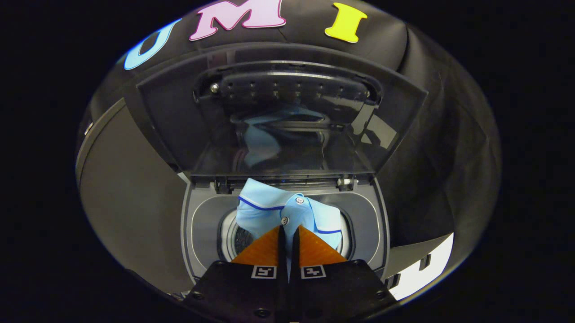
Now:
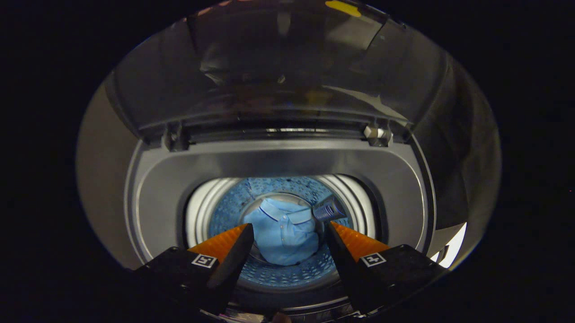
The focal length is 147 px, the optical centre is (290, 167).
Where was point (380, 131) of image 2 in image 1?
[347, 180]
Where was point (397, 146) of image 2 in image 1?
[362, 187]
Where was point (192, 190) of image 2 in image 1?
[224, 217]
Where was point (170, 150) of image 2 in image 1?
[217, 192]
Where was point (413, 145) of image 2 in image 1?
[375, 185]
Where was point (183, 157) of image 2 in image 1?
[227, 197]
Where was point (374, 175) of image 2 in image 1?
[347, 206]
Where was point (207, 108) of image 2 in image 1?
[245, 172]
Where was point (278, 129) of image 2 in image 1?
[286, 183]
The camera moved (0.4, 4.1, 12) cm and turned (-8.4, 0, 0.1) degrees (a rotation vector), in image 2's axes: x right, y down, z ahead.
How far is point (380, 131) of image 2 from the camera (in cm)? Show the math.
In image 1: (347, 180)
Lens distortion: too large to triangulate
Depth by eye ≈ 14.3 cm
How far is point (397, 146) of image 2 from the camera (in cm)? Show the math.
In image 1: (362, 187)
Lens distortion: too large to triangulate
Depth by eye ≈ 15.0 cm
